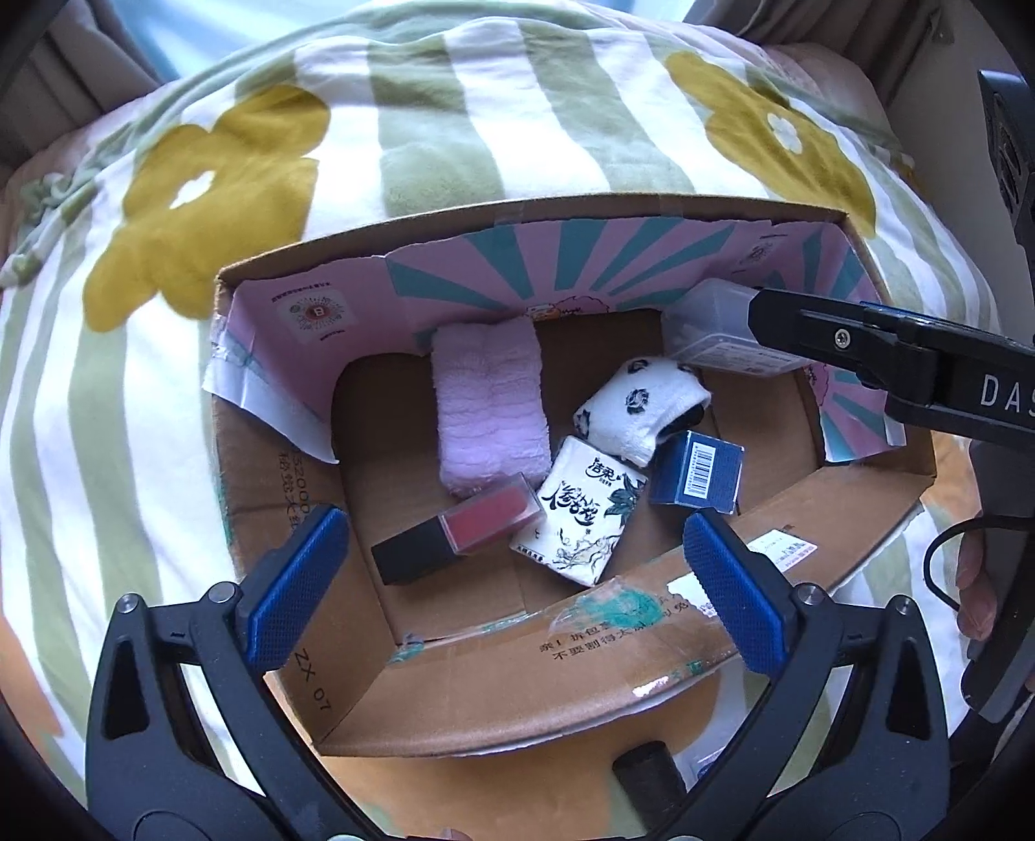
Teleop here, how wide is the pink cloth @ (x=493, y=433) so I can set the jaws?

4.7 cm

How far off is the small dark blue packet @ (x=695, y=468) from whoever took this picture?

18.2 cm

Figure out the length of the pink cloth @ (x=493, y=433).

7.0 cm

